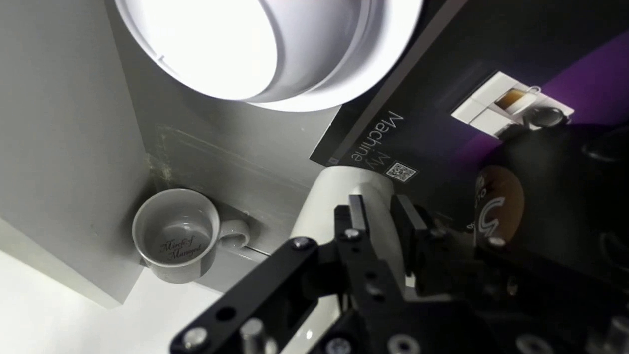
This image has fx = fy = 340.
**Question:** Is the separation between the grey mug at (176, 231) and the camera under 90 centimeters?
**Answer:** Yep.

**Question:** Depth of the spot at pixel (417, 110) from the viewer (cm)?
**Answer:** 19.5 centimeters.

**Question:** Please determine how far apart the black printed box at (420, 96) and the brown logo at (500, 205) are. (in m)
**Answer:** 0.070 meters.

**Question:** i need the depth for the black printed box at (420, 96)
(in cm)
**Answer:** 18.7 centimeters.

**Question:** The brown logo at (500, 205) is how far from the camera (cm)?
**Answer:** 17.5 centimeters.

